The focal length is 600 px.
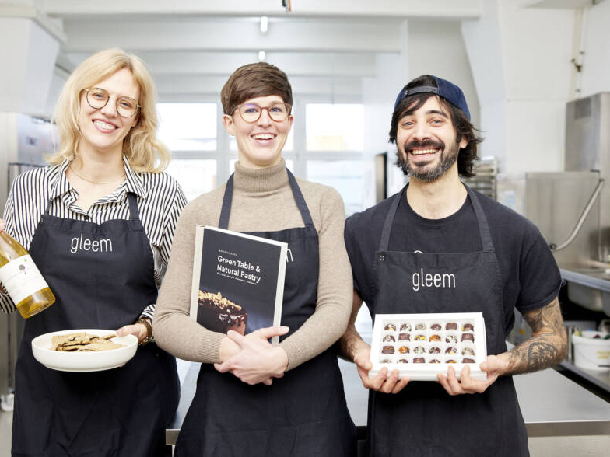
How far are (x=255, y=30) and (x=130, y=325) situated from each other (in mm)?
6681

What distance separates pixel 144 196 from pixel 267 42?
6370mm

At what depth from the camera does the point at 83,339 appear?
4.83 feet

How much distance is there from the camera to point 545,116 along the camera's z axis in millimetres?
5403

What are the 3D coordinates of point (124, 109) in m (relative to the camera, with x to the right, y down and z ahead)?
(-0.51, -0.34, 1.69)

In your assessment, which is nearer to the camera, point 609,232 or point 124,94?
point 124,94

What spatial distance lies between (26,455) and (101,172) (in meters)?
0.79

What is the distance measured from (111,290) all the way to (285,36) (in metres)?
6.61

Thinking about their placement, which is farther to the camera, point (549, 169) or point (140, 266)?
point (549, 169)

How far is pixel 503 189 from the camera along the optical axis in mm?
5321

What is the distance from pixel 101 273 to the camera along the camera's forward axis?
1.62 m

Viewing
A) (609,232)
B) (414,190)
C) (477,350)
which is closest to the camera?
(477,350)

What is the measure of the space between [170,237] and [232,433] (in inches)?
22.4

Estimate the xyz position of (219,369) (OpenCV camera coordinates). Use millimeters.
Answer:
(-189, 314, 1332)

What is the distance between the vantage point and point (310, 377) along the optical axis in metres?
1.47

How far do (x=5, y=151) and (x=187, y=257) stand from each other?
128 inches

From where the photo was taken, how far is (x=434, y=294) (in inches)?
59.1

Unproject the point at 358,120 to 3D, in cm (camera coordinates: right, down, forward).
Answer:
(107, -217, 1210)

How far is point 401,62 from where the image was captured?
747cm

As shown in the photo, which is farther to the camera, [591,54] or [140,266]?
[591,54]

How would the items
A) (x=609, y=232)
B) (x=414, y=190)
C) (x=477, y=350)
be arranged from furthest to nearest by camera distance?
(x=609, y=232), (x=414, y=190), (x=477, y=350)

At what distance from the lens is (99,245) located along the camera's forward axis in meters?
1.62

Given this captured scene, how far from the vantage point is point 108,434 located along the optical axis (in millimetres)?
1578
